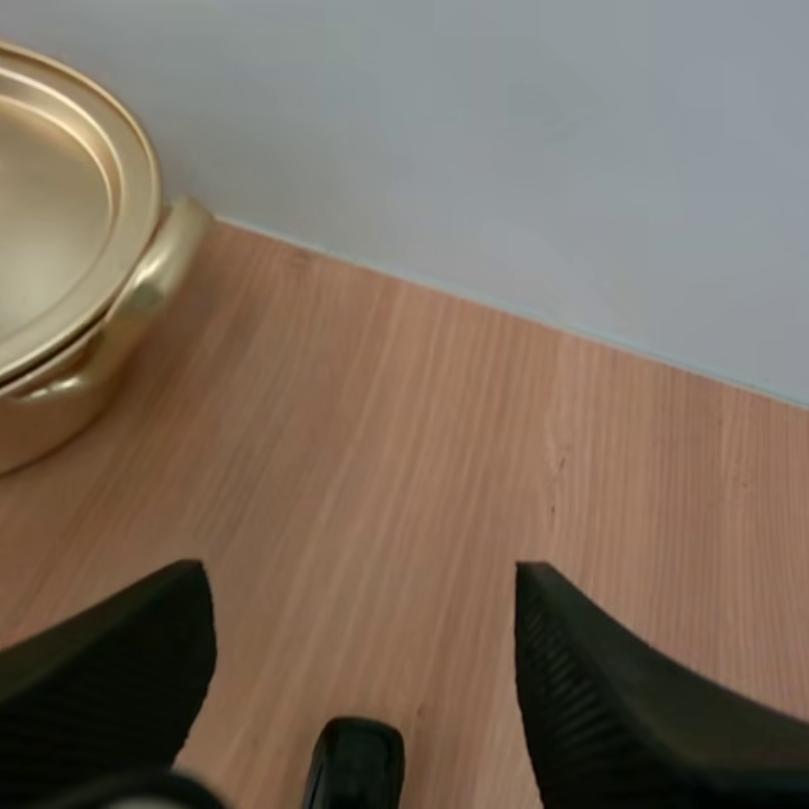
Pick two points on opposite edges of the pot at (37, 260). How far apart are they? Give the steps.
Real span ~ 14.4 cm
Opposite edges: (53, 61), (53, 449)
Apparent span = 449 - 61 = 388 px
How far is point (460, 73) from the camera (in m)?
0.232
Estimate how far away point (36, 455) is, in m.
0.237
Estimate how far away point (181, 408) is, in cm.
26.3
